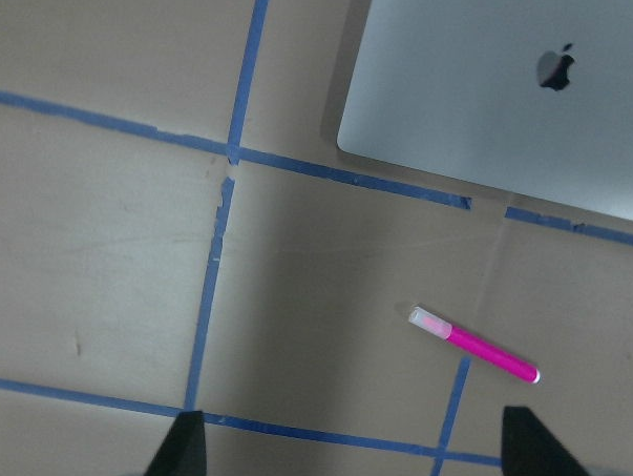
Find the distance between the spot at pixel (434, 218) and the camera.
42.0cm.
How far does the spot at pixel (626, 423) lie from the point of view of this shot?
47.2cm.
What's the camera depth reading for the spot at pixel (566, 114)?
39.9cm.
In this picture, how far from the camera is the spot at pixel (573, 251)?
43.3cm.
